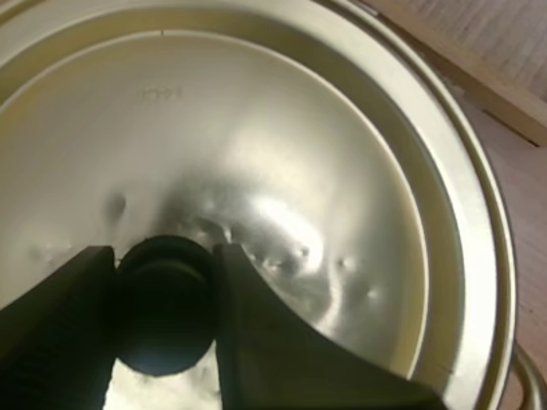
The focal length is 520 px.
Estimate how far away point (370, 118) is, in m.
0.141
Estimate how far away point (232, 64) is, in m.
0.142
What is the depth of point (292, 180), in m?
0.144
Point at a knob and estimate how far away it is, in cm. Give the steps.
Position in the image: (161, 316)
Edge pixels: (160, 236), (160, 375)
Span in the image = 375 - 236 = 139 px
True span ≈ 3.1 cm
Distance from the camera = focal length × true span / span in the image = 520 × 3.1 / 139 = 11.6 cm
